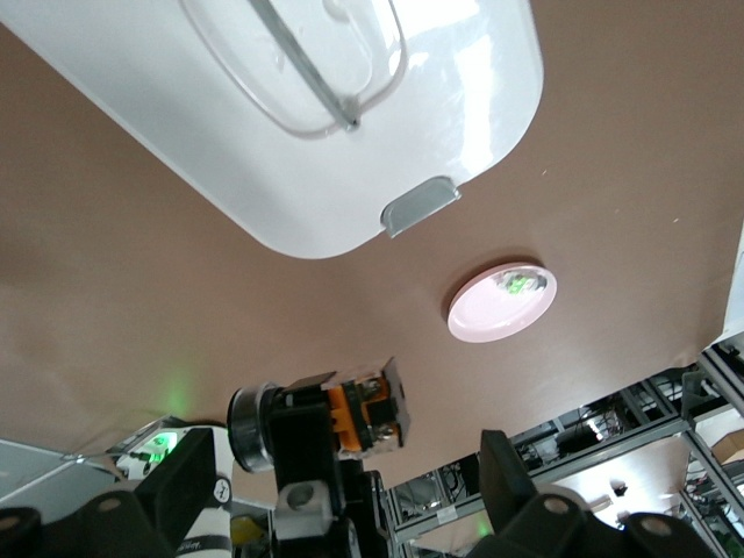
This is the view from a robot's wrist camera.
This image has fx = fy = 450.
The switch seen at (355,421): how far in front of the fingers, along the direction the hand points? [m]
Still 0.046m.

